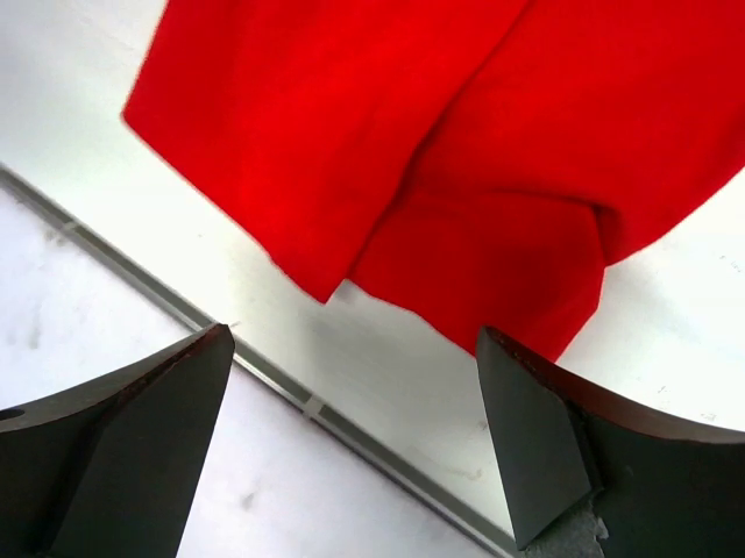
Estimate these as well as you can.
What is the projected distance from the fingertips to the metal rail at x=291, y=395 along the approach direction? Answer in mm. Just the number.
19
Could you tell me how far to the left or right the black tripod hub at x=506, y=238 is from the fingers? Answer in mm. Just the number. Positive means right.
no black tripod hub in view
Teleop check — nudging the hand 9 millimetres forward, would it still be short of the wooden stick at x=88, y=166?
not visible
